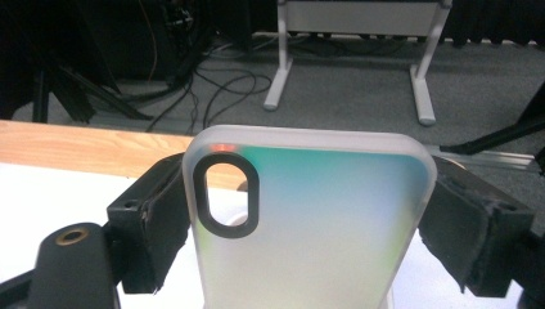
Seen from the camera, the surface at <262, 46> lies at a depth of 1.9 m.
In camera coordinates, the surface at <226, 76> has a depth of 1.7 m.
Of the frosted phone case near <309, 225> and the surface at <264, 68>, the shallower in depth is the frosted phone case near <309, 225>.
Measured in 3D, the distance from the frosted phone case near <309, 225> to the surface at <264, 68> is 1.7 m.
